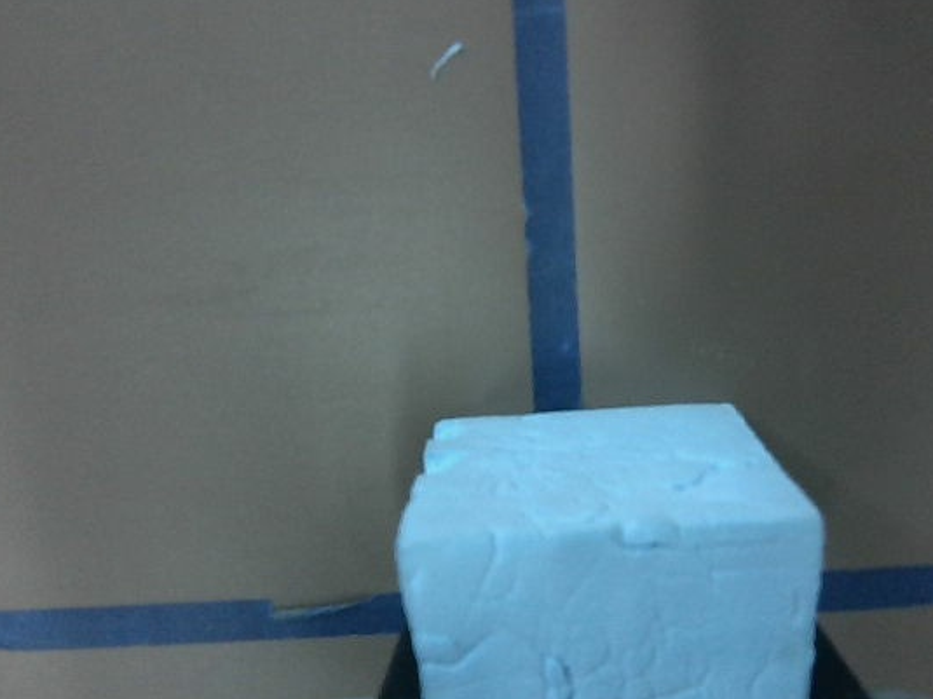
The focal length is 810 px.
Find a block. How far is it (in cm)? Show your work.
Pixel: (611, 569)
Edges: (401, 587), (818, 587)
Size in pixels = 818 - 401 = 417 px
Actual size ~ 5.6 cm
Depth = focal length * actual size / size in pixels = 810 * 5.6 / 417 = 10.9 cm
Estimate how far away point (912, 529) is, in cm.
17.4
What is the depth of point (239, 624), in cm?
17.6
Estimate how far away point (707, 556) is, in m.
0.11
